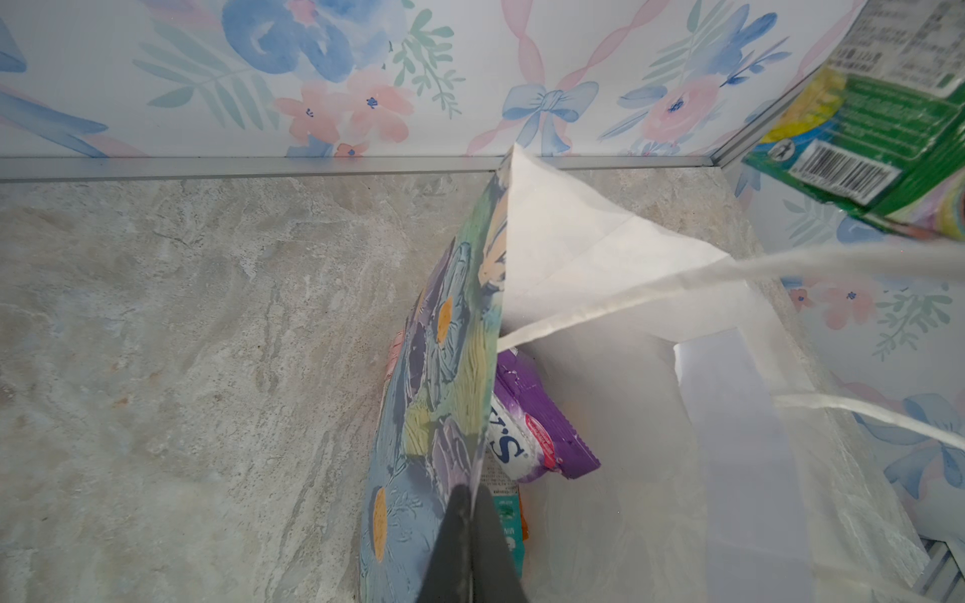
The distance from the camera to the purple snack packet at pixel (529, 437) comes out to 8 inches.
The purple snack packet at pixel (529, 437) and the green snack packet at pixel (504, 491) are 5 inches apart.
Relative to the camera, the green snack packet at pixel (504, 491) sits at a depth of 11 inches.
